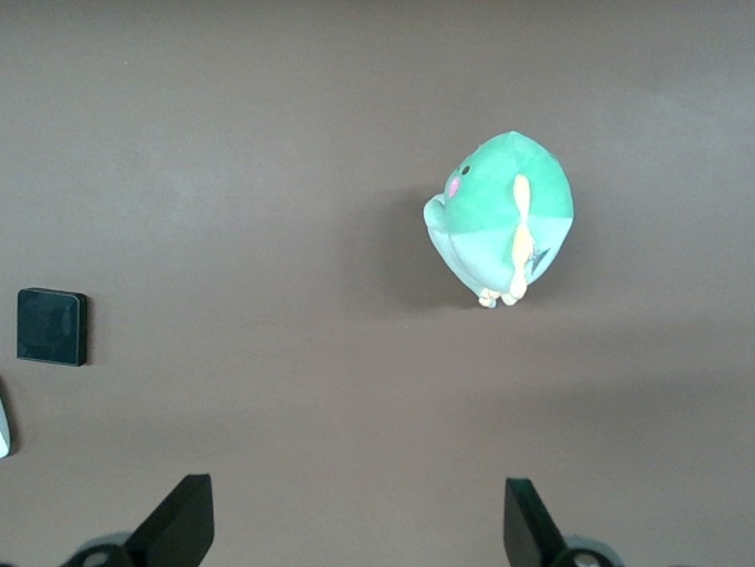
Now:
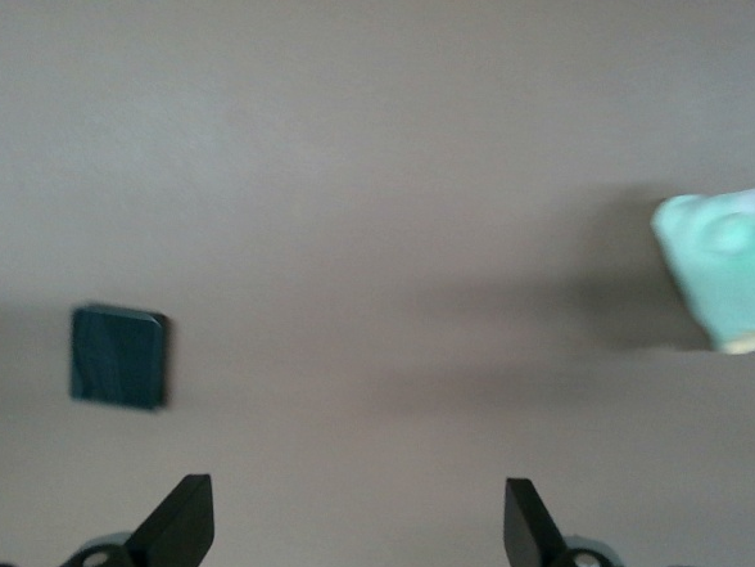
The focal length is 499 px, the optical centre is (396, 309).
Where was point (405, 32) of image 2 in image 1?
[239, 92]
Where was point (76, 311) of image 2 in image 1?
[20, 291]
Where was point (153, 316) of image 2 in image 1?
[76, 295]
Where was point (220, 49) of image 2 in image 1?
[115, 109]
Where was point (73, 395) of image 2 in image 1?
[17, 353]
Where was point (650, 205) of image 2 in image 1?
[421, 203]
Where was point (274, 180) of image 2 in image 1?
[156, 196]
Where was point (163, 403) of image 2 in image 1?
[84, 359]
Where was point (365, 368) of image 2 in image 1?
[228, 329]
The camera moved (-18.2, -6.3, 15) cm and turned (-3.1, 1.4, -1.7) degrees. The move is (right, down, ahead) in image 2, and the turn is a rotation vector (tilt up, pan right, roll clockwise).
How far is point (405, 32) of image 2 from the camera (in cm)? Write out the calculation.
Match in image 1: (239, 92)
Lens distortion: small
With the camera's turn undone = (239, 92) rotated by (3.1, -1.4, 1.7) degrees = (228, 52)
Parallax in x = 228 - 405 = -177 px
Pixels from centre = 228 - 396 = -168 px
Depth = (focal length * move right - pixels from centre * move ahead) / parallax = (499 * (-18.2) - (-168) * 15) / (-177) = (-9081.8 - (-2520)) / (-177) = -6561.8 / (-177) = 37.1 cm
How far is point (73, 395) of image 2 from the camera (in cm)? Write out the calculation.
Match in image 1: (17, 353)
Lens distortion: small
With the camera's turn undone = (17, 353) rotated by (3.1, -1.4, 1.7) degrees = (-2, 315)
Parallax in y = 315 - 395 = -80 px
Pixels from centre = 315 - 309 = 6 px
Depth = (focal length * move down - pixels from centre * move ahead) / parallax = (499 * (-6.3) - 6 * 15) / (-80) = (-3143.7 - 90) / (-80) = -3233.7 / (-80) = 40.4 cm
